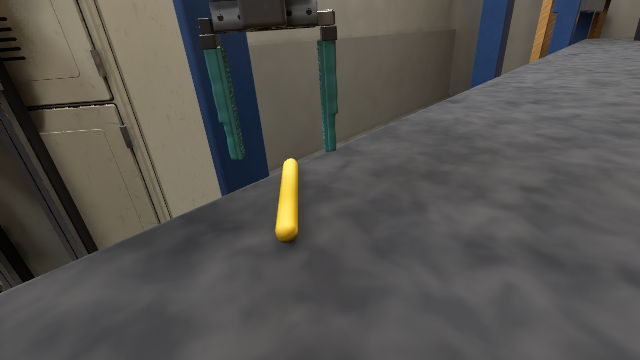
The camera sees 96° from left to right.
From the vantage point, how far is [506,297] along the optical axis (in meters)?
0.176

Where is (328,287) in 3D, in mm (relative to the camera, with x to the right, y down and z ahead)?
(6, 72, 193)

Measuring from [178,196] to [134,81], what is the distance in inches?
7.98

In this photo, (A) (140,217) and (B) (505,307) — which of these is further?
(A) (140,217)

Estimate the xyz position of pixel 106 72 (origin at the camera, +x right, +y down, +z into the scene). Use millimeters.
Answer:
(-284, -143, 385)

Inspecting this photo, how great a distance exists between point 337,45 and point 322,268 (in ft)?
9.313

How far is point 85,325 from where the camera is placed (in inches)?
7.07

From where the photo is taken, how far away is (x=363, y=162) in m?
0.380

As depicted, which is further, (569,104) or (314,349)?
(569,104)

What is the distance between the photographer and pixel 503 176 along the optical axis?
12.47 inches

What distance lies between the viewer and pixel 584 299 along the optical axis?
17.1 cm

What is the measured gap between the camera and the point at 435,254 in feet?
0.702

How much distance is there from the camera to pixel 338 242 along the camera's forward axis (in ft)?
0.771

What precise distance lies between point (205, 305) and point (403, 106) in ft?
13.177

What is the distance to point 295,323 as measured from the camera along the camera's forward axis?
17.0 cm

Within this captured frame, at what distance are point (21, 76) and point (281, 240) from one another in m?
0.433

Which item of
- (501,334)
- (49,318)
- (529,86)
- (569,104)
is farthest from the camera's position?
(529,86)

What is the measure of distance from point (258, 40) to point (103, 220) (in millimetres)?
2162

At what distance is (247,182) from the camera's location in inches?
43.89

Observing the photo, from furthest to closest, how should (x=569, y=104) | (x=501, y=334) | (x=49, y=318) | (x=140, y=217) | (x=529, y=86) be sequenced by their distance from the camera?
(x=529, y=86)
(x=569, y=104)
(x=140, y=217)
(x=49, y=318)
(x=501, y=334)

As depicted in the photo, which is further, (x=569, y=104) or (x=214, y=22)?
(x=569, y=104)

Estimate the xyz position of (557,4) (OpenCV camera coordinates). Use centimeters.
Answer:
(169.1, -124.9, 205.8)

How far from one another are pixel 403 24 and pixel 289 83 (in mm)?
2123
